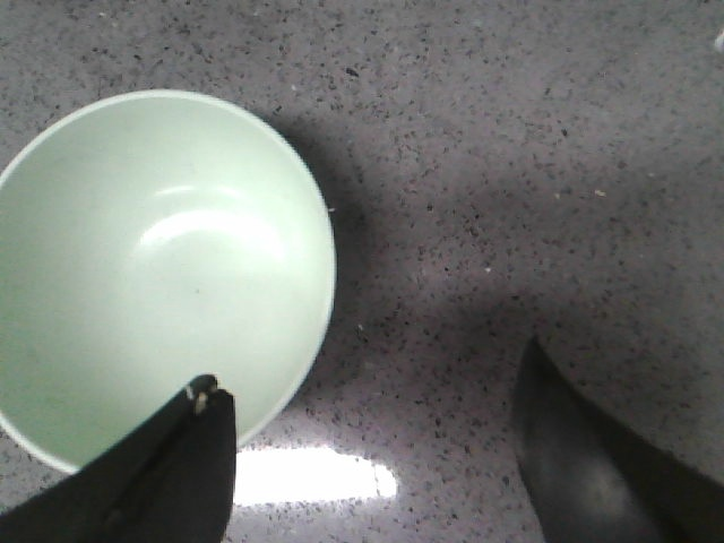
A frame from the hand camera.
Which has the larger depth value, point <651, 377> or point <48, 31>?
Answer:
That's point <48, 31>.
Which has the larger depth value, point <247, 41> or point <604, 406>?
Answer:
That's point <247, 41>.
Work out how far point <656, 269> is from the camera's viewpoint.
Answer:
Estimated at 23.0 centimetres.
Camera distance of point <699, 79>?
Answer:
Estimated at 24.4 centimetres.
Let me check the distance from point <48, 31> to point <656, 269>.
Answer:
approx 30.5 centimetres
